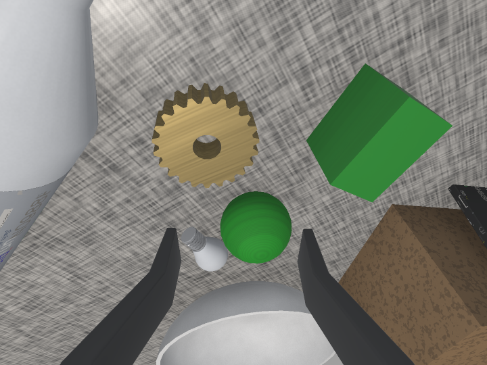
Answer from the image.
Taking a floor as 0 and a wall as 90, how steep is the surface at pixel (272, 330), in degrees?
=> 34
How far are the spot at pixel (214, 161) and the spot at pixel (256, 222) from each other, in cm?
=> 4
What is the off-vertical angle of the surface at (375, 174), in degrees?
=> 90
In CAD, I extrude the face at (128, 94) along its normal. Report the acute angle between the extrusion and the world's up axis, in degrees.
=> 0
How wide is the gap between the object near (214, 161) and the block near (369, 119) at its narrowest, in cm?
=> 3
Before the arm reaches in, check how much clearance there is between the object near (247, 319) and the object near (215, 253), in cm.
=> 2
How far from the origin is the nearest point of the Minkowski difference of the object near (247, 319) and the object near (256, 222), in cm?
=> 4
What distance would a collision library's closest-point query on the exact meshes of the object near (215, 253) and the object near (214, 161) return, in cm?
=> 4
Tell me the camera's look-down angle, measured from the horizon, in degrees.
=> 50
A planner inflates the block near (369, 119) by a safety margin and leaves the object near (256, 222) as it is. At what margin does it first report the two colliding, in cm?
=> 3
